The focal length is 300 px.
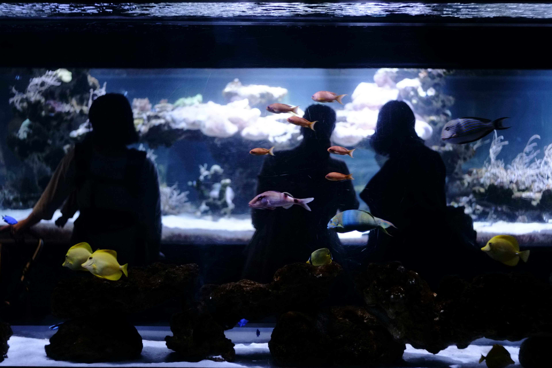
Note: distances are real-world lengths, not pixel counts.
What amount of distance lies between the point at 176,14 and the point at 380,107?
2684 millimetres

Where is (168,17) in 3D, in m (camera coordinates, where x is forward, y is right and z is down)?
(3.58, -1.28, -1.98)

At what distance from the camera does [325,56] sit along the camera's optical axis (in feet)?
12.6

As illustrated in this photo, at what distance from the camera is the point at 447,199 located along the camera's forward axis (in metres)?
3.77

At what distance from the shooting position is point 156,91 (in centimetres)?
387

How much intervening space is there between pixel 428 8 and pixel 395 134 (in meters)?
1.40

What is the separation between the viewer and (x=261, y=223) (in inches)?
148

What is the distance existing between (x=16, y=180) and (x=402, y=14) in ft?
17.1

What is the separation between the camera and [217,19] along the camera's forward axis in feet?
11.9

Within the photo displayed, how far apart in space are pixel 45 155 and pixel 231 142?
245cm

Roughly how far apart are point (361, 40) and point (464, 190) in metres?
2.29

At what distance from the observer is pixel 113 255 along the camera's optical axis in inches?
116

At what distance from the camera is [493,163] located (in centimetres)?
380

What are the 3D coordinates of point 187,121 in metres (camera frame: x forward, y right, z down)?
(3.80, -1.13, -0.79)

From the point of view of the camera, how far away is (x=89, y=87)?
3902 mm

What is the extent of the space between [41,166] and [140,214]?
1.48 meters

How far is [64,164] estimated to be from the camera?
3.87 meters

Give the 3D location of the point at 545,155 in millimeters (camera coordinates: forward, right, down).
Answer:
(3840, 3447, -366)
